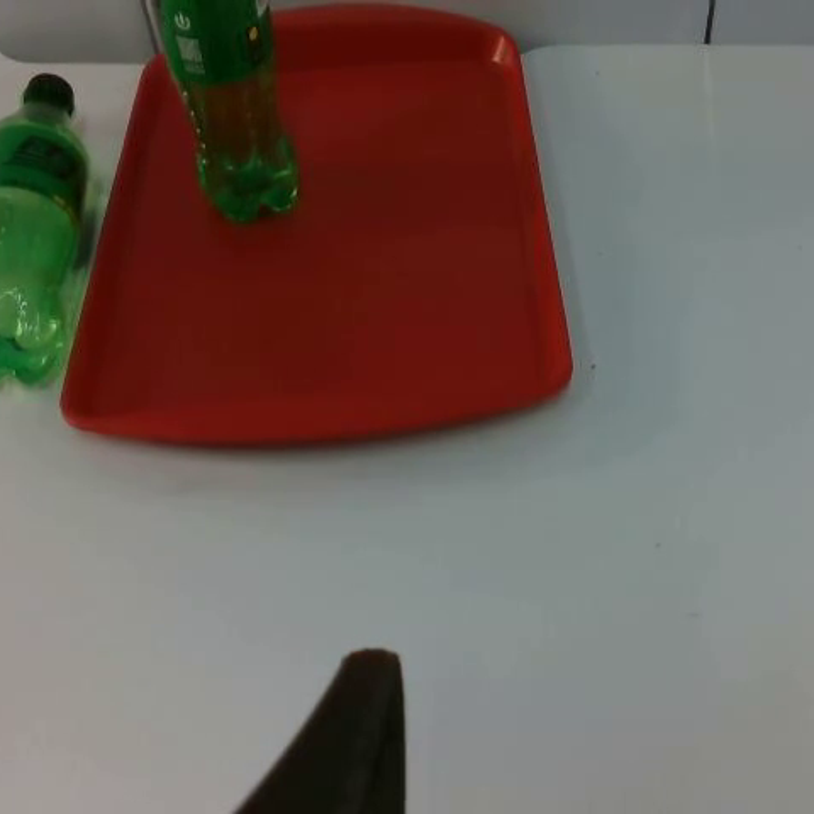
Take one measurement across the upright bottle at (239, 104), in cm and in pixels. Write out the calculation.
Real size ≈ 4.8 cm
Edges: (188, 114), (277, 98)
Size in the image = √((277 - 188)² + (114 - 98)²) = 90 px
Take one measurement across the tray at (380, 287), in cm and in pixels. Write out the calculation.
Real size ≈ 25.5 cm
Edges: (100, 240), (545, 209)
Size in the image = √((545 - 100)² + (240 - 209)²) = 446 px
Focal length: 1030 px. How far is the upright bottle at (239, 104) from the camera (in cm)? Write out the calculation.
Distance from the camera = focal length · real size / size in the image = 1030 · 4.8 / 90 = 54.9 cm
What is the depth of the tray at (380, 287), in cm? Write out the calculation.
Distance from the camera = focal length · real size / size in the image = 1030 · 25.5 / 446 = 58.9 cm
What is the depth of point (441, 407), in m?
0.492
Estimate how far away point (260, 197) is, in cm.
60.1
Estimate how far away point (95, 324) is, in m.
0.555
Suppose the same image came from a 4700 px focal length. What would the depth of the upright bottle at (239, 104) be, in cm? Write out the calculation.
Distance from the camera = focal length · real size / size in the image = 4700 · 4.8 / 90 = 250.7 cm
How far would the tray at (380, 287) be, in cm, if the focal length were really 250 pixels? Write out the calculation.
Distance from the camera = focal length · real size / size in the image = 250 · 25.5 / 446 = 14.3 cm
